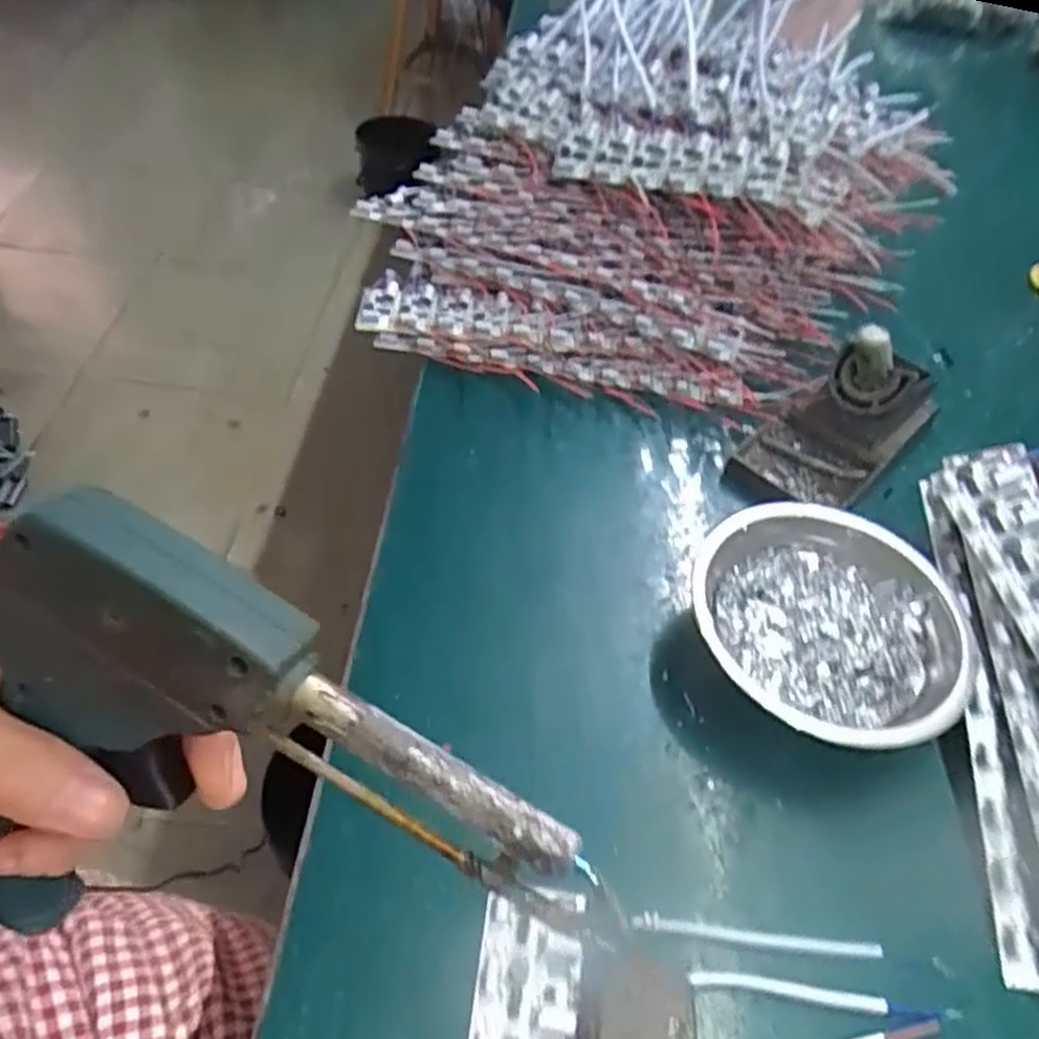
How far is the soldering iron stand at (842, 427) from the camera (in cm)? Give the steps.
Endpoints: (734, 490), (890, 335)
Real span ≈ 13.0 cm
Span in the image = sqrt((890 - 734)^2 + (490 - 335)^2) = 220 px
Focal length ≈ 800 px
Distance from the camera = focal length * real span / span in the image = 800 * 13.0 / 220 = 47.3 cm
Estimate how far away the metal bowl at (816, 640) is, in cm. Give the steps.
Endpoints: (696, 625), (970, 626)
Real span ≈ 13.2 cm
Span in the image = sqrt((970 - 696)^2 + (626 - 625)^2) = 274 px
Distance from the camera = focal length * real span / span in the image = 800 * 13.2 / 274 = 38.5 cm
